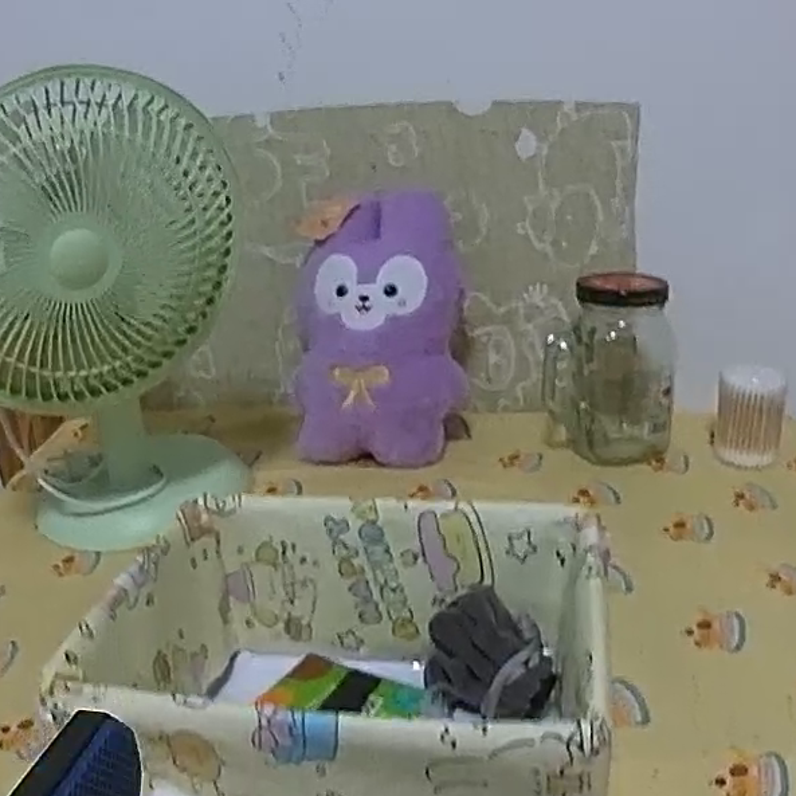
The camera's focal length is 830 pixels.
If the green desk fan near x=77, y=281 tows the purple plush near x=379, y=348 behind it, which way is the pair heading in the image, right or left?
Left
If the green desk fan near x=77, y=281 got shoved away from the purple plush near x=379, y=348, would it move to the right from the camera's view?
No
